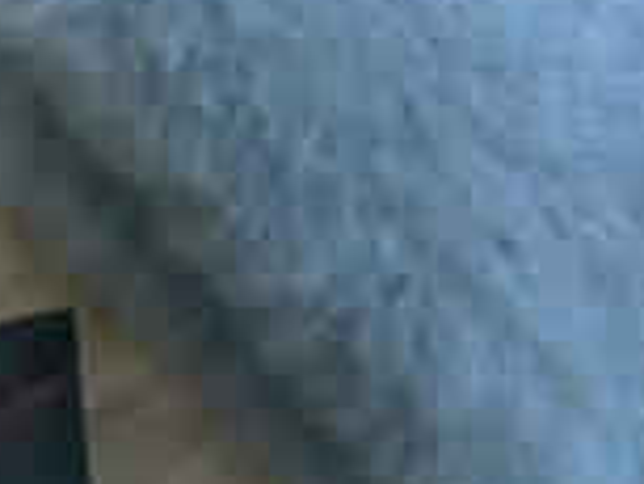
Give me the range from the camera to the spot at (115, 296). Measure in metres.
0.098
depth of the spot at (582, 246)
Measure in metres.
0.088
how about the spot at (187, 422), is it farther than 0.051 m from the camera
Yes.
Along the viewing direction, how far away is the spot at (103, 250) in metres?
0.097
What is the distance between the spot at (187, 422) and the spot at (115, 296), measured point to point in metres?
0.016
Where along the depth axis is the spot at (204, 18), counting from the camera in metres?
0.088
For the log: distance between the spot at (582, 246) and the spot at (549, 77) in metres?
0.017
